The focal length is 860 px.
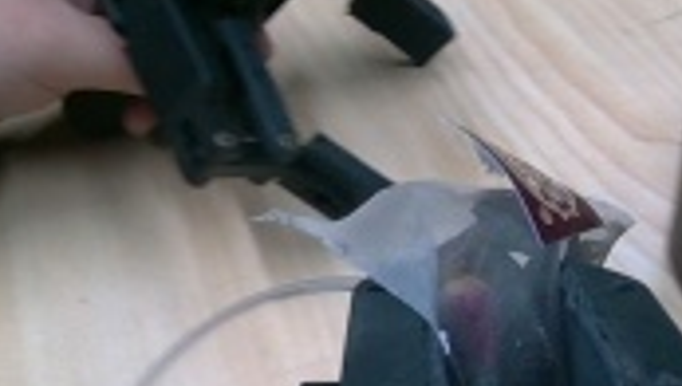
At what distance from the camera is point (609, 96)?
324 mm

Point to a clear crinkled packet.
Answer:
(486, 246)

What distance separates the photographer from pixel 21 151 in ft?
1.166

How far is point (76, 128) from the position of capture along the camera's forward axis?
1.144 ft

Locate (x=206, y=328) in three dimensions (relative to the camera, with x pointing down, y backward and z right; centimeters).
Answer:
(4.3, -27.4, -4.2)

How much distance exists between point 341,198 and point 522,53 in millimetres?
125

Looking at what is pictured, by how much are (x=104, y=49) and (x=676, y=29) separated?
0.222 meters

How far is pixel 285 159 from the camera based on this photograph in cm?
26.3

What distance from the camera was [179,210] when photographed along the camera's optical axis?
0.316m

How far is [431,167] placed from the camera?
31.1 centimetres

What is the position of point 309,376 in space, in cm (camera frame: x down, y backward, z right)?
(5.5, -25.5, -0.9)

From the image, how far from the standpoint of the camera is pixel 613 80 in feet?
1.083

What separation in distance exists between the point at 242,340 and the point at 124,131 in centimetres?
11.6

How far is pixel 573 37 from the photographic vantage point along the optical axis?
0.355 m
